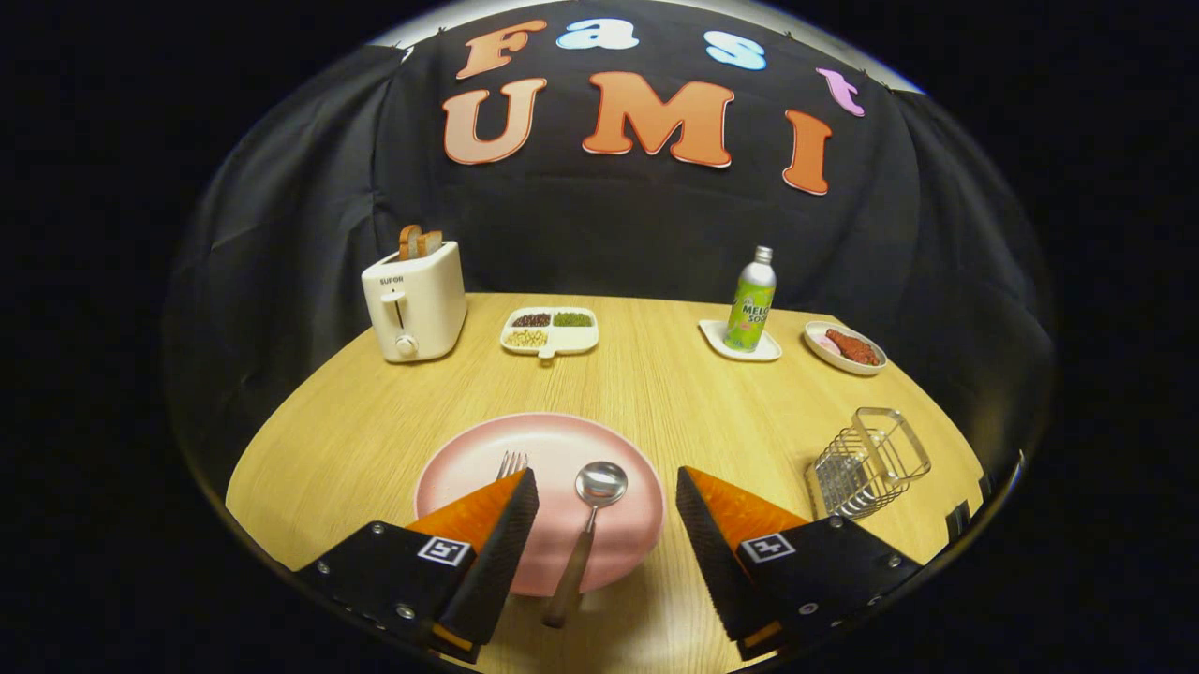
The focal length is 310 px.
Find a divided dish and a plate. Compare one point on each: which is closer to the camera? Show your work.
Divided dish: at (549, 332), depth ~ 49.0 cm
Plate: at (564, 438), depth ~ 29.4 cm
Compare the depths: 29.4 < 49.0
Closer to the camera: plate
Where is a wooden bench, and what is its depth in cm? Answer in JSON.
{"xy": [656, 373], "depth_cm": 42.5}
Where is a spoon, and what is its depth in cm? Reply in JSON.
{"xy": [587, 524], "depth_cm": 20.6}
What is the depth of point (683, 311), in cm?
65.9
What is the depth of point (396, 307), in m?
0.35
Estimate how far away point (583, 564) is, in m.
0.17
